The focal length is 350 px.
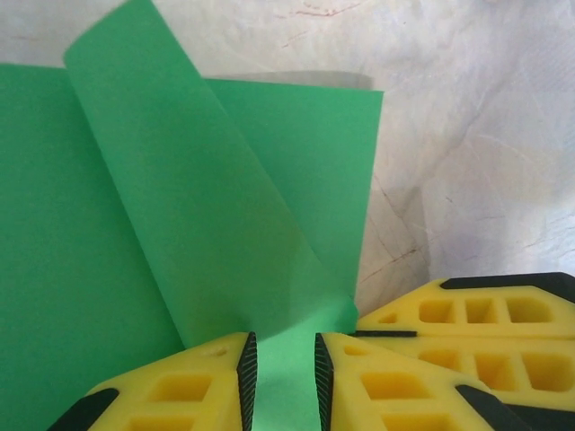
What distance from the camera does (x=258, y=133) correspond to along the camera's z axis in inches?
3.08

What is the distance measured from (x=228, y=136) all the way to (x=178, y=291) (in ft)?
0.115

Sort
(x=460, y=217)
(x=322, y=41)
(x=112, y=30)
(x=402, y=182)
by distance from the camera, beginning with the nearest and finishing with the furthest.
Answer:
1. (x=112, y=30)
2. (x=322, y=41)
3. (x=402, y=182)
4. (x=460, y=217)

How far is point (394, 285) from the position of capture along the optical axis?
4.84 inches

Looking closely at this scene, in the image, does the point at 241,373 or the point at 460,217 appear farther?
the point at 460,217

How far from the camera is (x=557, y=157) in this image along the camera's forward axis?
167 millimetres

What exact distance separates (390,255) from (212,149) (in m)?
0.073

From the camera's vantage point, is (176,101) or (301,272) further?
(301,272)

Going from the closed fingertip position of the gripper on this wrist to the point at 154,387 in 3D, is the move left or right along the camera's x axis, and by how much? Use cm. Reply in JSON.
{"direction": "left", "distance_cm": 2.4}

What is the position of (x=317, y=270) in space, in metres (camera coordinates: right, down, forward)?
(0.010, 0.015, 0.096)

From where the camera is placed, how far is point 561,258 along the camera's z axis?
8.13 inches

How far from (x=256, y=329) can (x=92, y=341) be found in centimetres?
3.8

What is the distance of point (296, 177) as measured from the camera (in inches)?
3.39

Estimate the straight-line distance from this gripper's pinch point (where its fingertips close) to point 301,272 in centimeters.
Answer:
2.1

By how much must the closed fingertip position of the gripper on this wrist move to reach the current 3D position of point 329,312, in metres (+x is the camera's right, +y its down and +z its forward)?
(0.013, -0.007, 0.011)

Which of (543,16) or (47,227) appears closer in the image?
(47,227)

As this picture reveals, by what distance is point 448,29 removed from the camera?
0.103 meters

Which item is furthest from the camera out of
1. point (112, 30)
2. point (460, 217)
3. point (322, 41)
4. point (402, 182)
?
point (460, 217)

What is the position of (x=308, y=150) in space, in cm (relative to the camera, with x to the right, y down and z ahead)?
(0.6, -1.6, 8.6)

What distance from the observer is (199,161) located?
71mm

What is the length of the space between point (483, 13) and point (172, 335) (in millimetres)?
130

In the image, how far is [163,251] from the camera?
7.2cm

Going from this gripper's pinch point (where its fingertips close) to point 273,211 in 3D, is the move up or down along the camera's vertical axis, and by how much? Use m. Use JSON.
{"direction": "up", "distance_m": 0.036}

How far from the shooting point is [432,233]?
0.417 ft

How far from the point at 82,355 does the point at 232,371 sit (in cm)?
3.1

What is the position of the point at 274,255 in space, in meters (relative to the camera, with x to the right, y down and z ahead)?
(-0.002, 0.010, 0.087)

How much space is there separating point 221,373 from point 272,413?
0.049m
